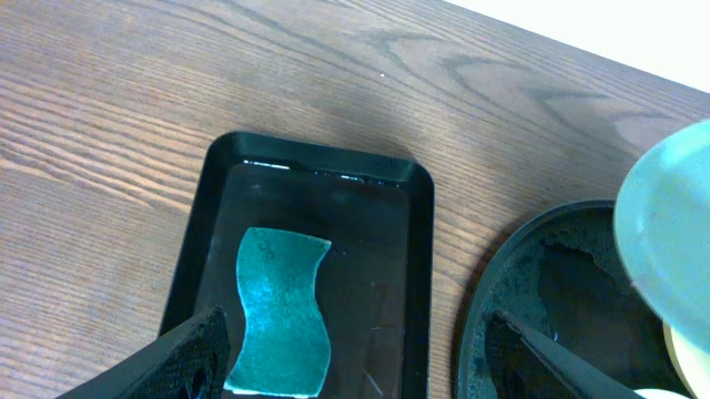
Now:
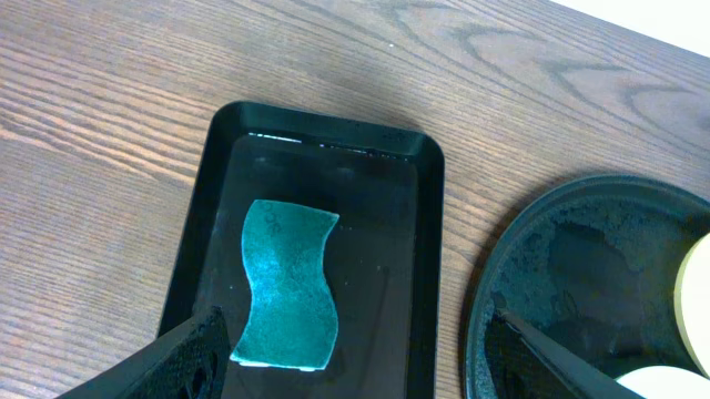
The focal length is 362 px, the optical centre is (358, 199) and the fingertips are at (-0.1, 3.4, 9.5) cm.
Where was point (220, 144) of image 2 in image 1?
[215, 172]
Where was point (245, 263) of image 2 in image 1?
[240, 290]
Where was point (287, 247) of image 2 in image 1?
[280, 274]
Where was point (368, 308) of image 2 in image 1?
[361, 333]
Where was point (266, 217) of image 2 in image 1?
[260, 245]
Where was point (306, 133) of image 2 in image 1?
[300, 161]
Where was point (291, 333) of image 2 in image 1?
[284, 360]
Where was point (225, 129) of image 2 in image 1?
[221, 157]
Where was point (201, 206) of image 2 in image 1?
[196, 233]
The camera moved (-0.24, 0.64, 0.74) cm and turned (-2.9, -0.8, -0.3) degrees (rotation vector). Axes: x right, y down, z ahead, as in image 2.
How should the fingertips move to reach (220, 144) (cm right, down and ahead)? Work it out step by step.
Match in image 1: (215, 172)
Lens distortion: small
With the camera's turn undone = (215, 172) rotated by (2.9, 0.8, 0.3) degrees = (220, 153)
Parallax in y = 153 - 144 = 9 px, too small to triangulate
Depth by eye ≈ 30.1 cm
Right of the camera = (x - centre x) * depth / focal length = (220 - 358) * 30.1 / 362 = -11.5 cm
Down from the camera = (y - centre y) * depth / focal length = (144 - 199) * 30.1 / 362 = -4.6 cm
From the fingertips = (right, down, depth) - fingertips = (-11.5, -4.6, 30.1) - (-0.1, 3.4, 9.5) = (-11.4, -8.0, 20.6) cm
Between the fingers? no
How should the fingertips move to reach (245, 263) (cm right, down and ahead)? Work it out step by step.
Match in image 1: (240, 290)
Lens distortion: small
With the camera's turn undone = (240, 290) rotated by (2.9, 0.8, 0.3) degrees = (246, 270)
Parallax in y = 270 - 263 = 7 px, too small to triangulate
Depth by eye ≈ 26.3 cm
Right of the camera = (x - centre x) * depth / focal length = (245 - 358) * 26.3 / 362 = -8.2 cm
Down from the camera = (y - centre y) * depth / focal length = (263 - 199) * 26.3 / 362 = 4.6 cm
From the fingertips = (right, down, depth) - fingertips = (-8.2, 4.6, 26.3) - (-0.1, 3.4, 9.5) = (-8.1, 1.2, 16.8) cm
Between the fingers? no
